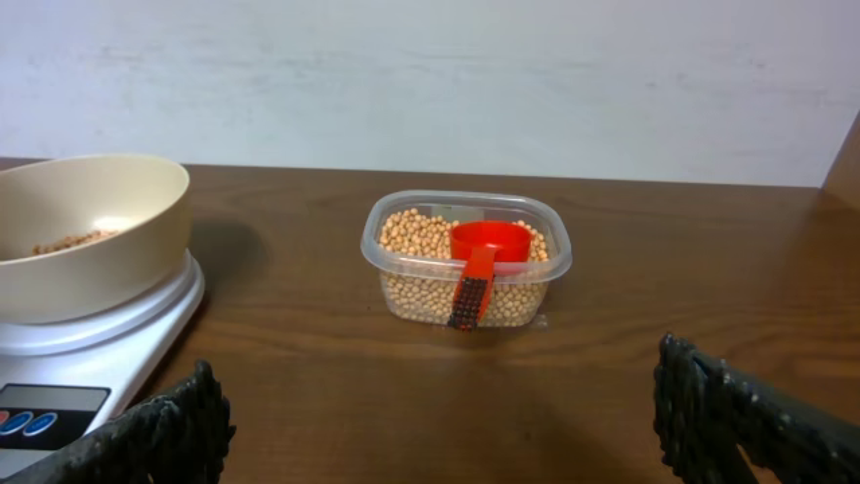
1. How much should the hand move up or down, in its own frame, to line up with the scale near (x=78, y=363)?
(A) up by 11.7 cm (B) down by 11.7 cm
B
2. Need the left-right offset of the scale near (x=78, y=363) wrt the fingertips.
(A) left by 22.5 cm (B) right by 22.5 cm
A
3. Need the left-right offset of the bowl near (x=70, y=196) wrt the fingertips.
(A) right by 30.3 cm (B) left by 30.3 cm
B
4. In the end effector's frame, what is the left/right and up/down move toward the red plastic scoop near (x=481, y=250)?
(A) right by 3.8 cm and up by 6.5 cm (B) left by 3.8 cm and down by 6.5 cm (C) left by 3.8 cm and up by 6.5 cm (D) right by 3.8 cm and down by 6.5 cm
D
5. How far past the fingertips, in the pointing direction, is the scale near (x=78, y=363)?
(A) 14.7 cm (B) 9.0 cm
A
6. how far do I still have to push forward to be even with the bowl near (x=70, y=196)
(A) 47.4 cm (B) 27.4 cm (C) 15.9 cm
B
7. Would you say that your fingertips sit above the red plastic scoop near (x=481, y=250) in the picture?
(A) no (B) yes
A
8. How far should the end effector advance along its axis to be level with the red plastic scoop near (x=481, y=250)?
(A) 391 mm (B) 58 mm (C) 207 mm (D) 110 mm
C
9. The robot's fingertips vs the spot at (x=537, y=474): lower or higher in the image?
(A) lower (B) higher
B
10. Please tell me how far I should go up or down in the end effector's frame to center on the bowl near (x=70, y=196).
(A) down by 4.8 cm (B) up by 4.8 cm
A
